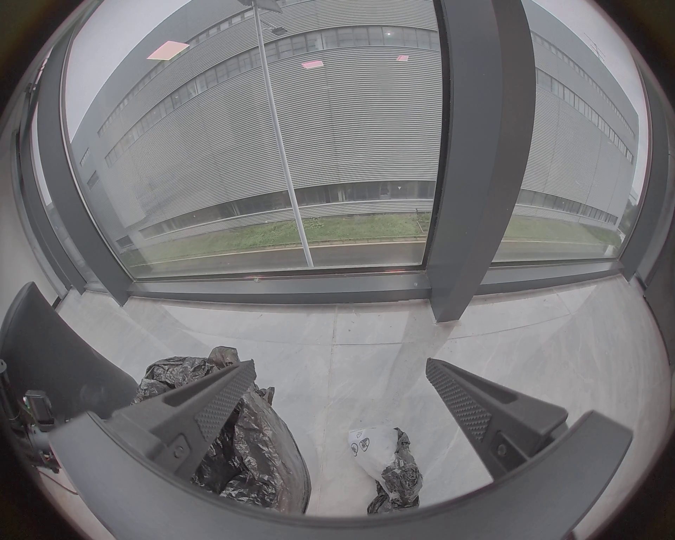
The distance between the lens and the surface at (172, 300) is 58.2 centimetres.
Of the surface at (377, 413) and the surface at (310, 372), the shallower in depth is the surface at (377, 413).
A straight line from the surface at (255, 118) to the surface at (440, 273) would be 52.7 centimetres long.
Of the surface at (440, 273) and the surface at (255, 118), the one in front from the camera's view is the surface at (255, 118).
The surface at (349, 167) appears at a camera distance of 35.0 centimetres.
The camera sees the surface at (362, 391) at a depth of 33.6 centimetres.
